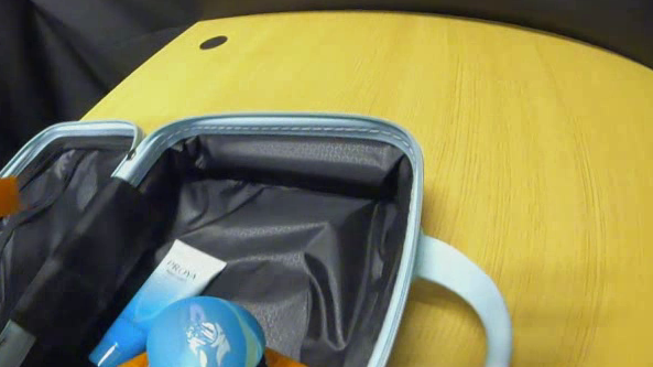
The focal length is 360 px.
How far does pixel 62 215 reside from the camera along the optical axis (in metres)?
0.30

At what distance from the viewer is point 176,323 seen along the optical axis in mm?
92

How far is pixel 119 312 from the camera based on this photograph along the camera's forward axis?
243 millimetres

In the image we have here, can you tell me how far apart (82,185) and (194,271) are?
17.9 cm

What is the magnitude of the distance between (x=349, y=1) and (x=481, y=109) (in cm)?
35.2

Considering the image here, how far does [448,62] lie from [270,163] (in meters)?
0.33

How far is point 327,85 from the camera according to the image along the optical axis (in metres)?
0.46

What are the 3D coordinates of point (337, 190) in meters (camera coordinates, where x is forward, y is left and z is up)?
(0.308, -0.010, -0.006)

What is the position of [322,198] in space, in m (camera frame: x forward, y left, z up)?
(0.315, 0.004, -0.015)

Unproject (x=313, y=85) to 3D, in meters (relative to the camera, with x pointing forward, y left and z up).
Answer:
(0.465, 0.011, 0.149)

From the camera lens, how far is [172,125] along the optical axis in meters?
0.30

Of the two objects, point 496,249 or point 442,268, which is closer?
point 442,268

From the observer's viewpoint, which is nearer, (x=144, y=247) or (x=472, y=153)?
(x=144, y=247)

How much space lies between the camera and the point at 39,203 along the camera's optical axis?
0.31m

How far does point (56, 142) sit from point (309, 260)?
359mm

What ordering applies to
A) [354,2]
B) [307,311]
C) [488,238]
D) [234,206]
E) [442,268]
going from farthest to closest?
[354,2], [234,206], [488,238], [307,311], [442,268]

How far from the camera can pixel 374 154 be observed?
0.27 meters

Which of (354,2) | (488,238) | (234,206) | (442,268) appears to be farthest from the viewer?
(354,2)

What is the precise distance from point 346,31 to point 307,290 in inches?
19.21

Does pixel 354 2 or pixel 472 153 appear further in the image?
pixel 354 2

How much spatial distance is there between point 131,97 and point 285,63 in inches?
11.12

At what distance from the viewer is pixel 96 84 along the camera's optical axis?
0.81 meters

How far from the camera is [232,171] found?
32.8cm
